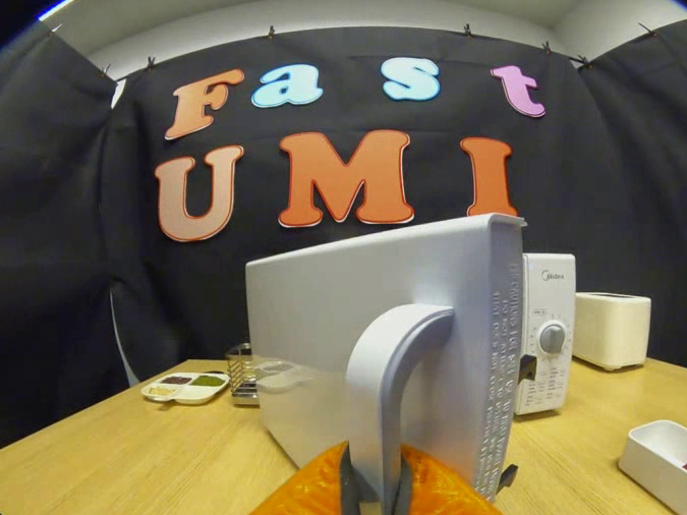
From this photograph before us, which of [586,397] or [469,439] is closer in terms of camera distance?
[469,439]

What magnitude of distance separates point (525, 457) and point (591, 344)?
1.345 feet

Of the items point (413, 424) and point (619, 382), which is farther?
point (619, 382)

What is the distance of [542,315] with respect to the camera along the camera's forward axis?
0.331 metres

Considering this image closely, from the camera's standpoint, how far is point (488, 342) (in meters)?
0.103

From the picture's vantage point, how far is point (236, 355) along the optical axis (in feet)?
1.752

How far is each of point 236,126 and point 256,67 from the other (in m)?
0.310

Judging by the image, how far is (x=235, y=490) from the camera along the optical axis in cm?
23.3

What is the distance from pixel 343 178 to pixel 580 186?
2.267 ft

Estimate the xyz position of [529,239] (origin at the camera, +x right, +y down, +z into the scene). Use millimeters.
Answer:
(487, -68, 758)

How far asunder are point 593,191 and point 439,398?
976 mm

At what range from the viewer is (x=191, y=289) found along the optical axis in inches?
35.74

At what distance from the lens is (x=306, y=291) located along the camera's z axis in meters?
0.220

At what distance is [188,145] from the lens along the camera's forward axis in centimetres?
92.5

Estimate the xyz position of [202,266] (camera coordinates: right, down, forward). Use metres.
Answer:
(-0.420, 0.018, 0.904)

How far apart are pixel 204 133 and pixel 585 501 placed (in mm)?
1241

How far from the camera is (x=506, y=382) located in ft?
0.348

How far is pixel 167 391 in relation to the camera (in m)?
0.509

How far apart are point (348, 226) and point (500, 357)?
0.765 metres

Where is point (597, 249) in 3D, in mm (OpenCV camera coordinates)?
(702, -53, 706)

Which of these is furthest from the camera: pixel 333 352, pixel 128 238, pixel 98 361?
pixel 128 238

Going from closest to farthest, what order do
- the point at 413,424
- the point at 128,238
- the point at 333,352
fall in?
the point at 413,424 → the point at 333,352 → the point at 128,238

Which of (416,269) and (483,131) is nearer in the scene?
(416,269)
